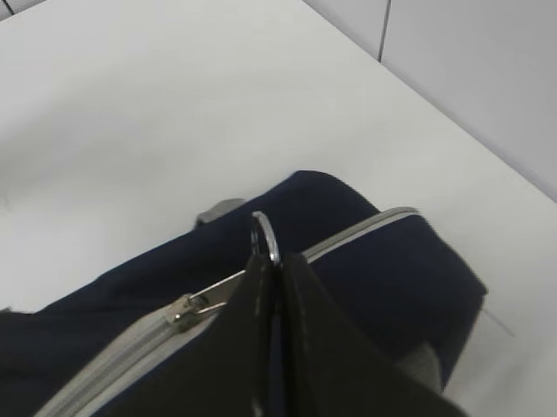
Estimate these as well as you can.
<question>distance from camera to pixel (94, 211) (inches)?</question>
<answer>17.9 inches.</answer>
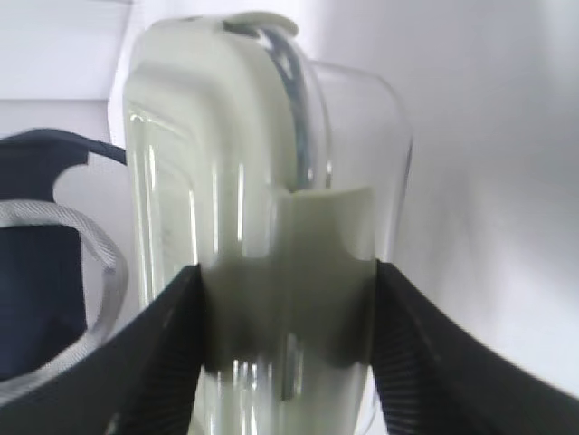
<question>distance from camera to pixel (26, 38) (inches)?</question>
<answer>24.4 inches.</answer>
